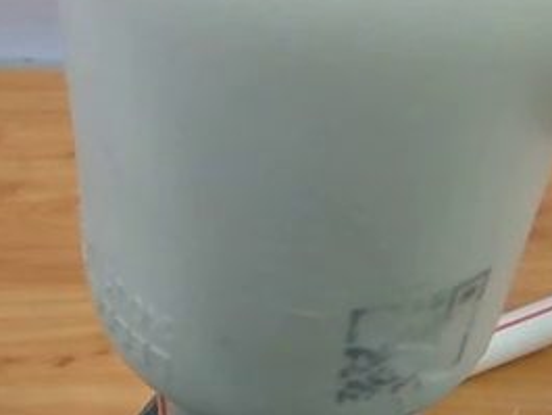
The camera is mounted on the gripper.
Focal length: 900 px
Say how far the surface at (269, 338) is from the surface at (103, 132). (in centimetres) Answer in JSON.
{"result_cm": 1.9}

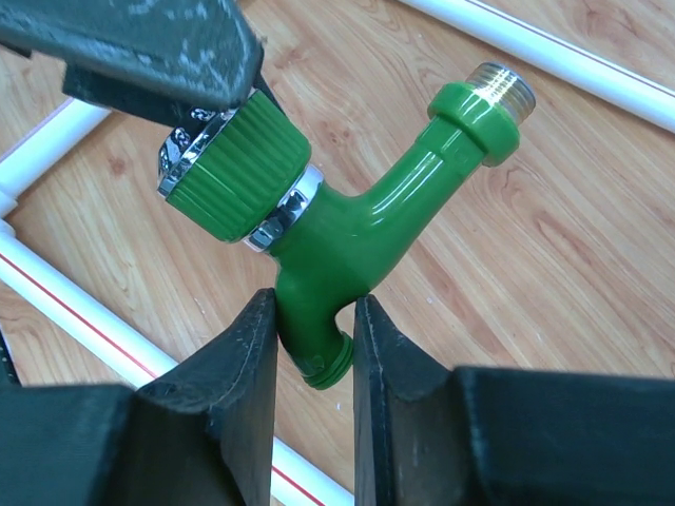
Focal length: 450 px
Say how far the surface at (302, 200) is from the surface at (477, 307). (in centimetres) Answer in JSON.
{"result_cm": 22.1}

